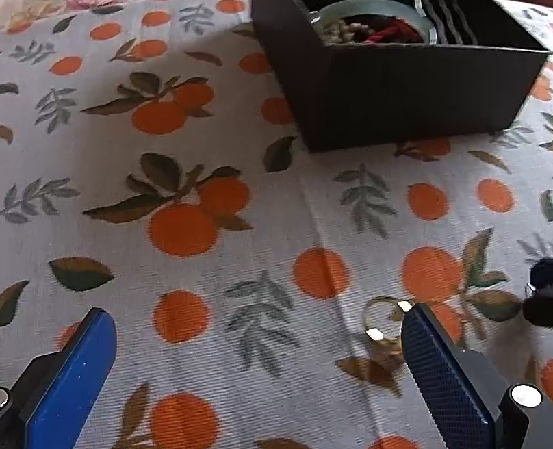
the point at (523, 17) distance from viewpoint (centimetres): 31.7
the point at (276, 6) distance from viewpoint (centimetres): 19.0
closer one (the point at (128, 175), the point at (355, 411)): point at (355, 411)
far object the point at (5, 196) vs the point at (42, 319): point at (5, 196)
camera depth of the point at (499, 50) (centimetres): 15.8
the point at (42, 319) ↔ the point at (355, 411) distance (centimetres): 11.3
